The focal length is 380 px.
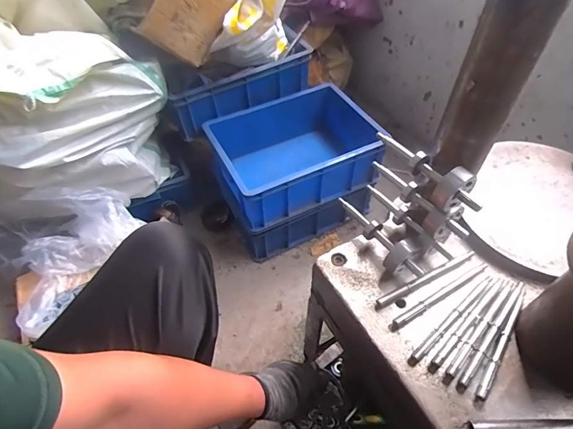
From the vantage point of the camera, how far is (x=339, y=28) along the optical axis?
4.220 ft

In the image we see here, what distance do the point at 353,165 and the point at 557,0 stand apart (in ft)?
2.055

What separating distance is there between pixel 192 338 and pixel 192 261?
104mm

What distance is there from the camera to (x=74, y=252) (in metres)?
0.913

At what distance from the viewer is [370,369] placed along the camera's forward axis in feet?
2.751

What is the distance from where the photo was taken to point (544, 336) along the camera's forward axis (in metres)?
0.433

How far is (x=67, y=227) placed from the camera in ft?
3.319

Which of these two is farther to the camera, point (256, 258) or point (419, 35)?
point (419, 35)

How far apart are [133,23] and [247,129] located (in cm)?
36.8

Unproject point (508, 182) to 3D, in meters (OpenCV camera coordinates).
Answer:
(0.355, -0.051, 0.612)

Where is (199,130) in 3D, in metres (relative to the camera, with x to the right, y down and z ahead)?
(-0.226, -0.219, 0.997)

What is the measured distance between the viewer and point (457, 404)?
1.421 feet

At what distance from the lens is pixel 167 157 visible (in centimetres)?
112.6

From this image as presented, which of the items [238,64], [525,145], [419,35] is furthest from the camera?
[419,35]

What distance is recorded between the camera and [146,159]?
3.276 feet

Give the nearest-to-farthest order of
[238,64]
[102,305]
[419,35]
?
[102,305], [238,64], [419,35]

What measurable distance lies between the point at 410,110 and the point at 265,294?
837 mm

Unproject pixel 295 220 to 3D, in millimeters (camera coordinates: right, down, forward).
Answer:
(22, 15, 978)

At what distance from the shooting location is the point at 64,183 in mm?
897

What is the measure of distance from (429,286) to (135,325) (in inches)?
15.43

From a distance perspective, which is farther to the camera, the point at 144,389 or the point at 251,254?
the point at 251,254

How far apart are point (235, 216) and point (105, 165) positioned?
12.97 inches

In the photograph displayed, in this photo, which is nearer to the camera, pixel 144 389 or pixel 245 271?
pixel 144 389
